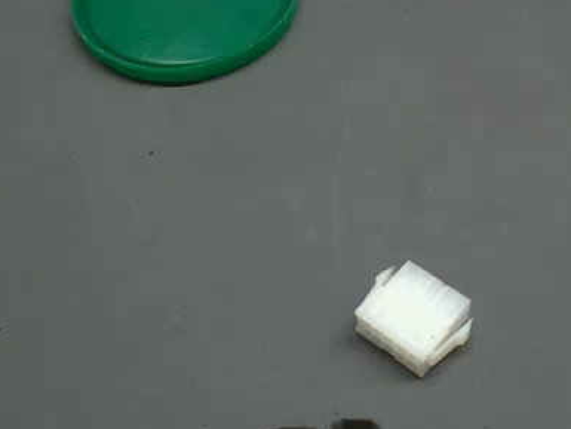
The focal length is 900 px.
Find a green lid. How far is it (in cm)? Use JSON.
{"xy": [184, 0], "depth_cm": 35.2}
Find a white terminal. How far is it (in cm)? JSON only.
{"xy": [416, 316], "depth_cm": 25.5}
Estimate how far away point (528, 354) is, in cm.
25.8
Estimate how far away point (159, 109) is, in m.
0.324
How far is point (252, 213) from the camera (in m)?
0.295
